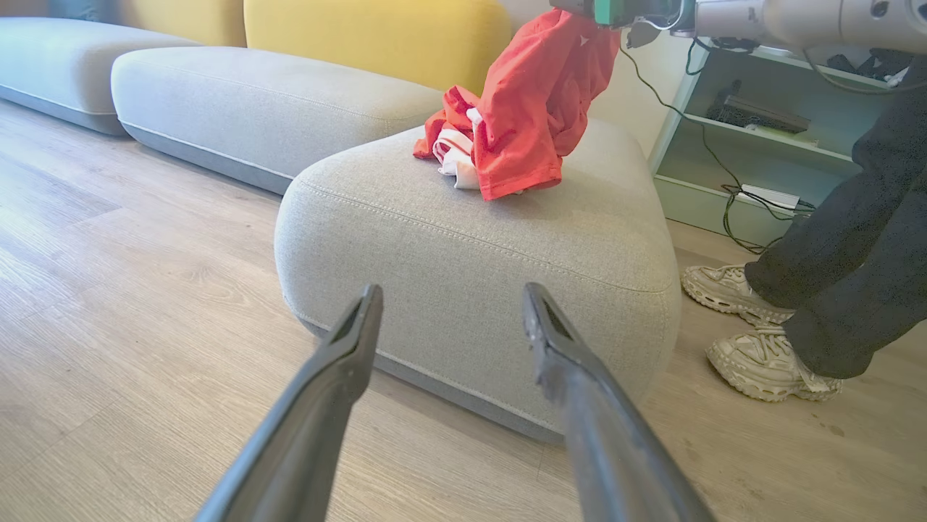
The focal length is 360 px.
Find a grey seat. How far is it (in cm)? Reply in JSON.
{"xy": [470, 254], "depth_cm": 41.8}
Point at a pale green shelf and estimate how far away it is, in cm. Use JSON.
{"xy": [760, 145], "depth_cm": 131.1}
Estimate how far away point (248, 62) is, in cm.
110.0
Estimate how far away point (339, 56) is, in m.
1.41
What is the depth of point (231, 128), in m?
1.02
